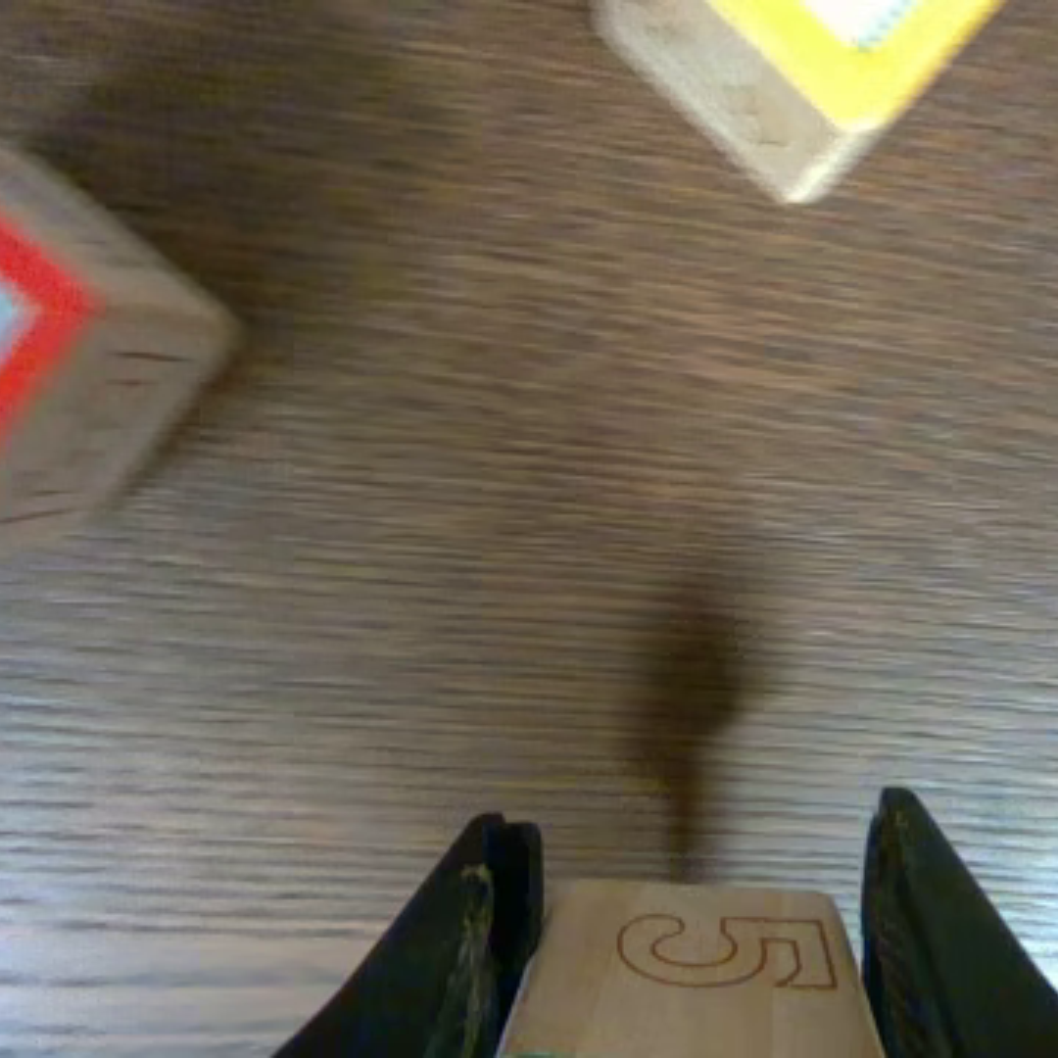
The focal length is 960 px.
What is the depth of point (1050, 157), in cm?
11.0
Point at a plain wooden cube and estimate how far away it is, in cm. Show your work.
Location: (680, 971)
Edges: (527, 969), (856, 969)
Size in pixels = 856 - 527 = 329 px
Actual size: about 2.8 cm
Distance from the camera = focal length * actual size / size in pixels = 960 * 2.8 / 329 = 8.2 cm
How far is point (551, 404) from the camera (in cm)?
11.0
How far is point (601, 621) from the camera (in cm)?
11.3
